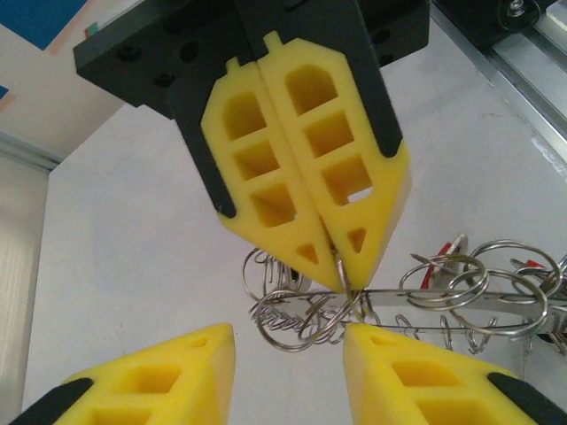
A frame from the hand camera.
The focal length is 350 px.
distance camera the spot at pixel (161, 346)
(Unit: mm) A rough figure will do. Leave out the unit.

77

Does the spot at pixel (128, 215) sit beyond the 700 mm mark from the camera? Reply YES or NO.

NO

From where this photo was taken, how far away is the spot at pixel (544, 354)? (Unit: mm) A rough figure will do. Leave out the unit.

209

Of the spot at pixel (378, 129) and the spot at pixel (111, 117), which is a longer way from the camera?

spot at pixel (111, 117)

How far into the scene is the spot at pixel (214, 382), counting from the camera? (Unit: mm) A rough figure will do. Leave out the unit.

73

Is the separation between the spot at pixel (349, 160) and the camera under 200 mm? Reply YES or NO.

YES

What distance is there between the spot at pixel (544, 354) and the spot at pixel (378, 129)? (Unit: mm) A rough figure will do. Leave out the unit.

215

